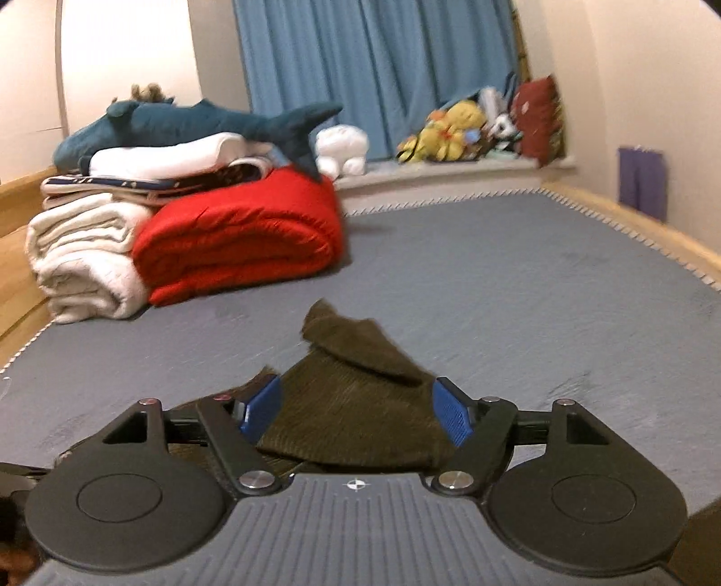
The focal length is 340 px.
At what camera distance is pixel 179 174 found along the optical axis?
0.847m

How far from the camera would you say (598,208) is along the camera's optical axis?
89.6 centimetres

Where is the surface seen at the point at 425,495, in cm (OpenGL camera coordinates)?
(1.1, -3.4, -5.4)

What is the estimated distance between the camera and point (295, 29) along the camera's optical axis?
155.7 cm

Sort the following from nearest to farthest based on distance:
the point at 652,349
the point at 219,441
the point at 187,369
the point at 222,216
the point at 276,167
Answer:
the point at 219,441, the point at 652,349, the point at 187,369, the point at 222,216, the point at 276,167

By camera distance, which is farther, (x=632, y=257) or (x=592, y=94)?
(x=592, y=94)

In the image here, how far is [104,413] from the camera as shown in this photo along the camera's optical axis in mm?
452

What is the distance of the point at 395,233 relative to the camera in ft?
3.445

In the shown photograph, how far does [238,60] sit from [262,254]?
1.633m

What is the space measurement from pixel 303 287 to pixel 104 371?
528mm

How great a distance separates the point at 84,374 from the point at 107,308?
359mm

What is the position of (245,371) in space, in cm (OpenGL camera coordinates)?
(-19.0, -10.2, -51.7)

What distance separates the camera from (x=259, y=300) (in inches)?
31.00

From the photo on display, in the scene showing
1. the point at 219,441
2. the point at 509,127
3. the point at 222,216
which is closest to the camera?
the point at 219,441

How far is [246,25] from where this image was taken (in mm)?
1486

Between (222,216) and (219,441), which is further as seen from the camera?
(222,216)

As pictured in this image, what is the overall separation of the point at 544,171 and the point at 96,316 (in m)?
1.917

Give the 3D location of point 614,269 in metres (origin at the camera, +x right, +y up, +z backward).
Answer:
(0.521, 0.079, -0.563)

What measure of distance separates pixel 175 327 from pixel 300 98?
1.705 m

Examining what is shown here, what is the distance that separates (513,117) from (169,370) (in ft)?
5.509

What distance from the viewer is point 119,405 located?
47.1 centimetres

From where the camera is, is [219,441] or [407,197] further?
[407,197]

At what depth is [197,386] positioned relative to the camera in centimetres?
49.5
